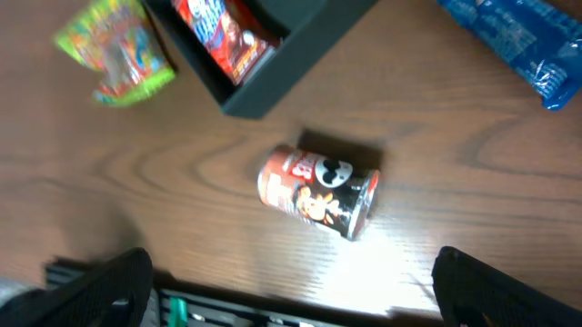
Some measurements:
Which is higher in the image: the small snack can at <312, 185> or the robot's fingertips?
the small snack can at <312, 185>
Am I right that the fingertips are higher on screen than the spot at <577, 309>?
yes
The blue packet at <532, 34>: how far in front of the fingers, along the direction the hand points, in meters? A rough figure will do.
0.17m
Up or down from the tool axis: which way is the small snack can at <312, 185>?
down
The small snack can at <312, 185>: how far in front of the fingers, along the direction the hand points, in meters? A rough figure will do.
0.16m
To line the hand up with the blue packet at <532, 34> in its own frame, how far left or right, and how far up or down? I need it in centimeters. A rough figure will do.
right: 18cm and up: 7cm
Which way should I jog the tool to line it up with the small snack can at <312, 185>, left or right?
right
